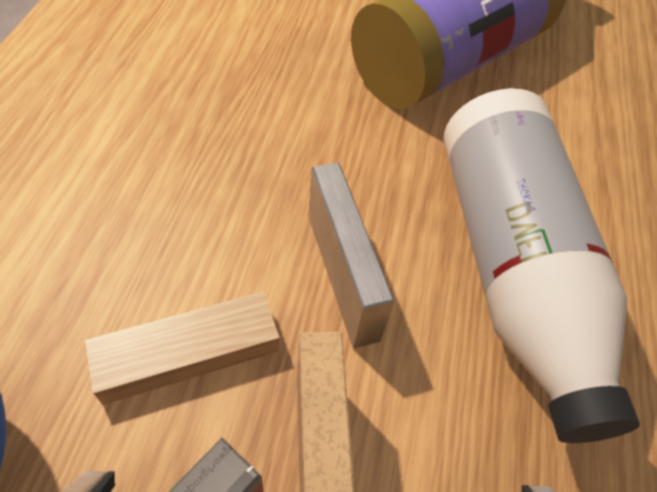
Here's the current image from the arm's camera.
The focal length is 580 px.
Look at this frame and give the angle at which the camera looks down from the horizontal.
~56°
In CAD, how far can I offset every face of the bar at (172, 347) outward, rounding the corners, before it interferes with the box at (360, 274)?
~32 mm
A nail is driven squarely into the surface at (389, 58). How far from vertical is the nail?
~90°
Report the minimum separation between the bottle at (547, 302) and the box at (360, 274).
~46 mm
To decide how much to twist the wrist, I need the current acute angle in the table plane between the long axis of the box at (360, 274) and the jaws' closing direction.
~72°
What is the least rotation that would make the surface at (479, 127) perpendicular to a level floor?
~46°
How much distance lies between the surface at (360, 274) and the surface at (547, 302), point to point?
~74 mm
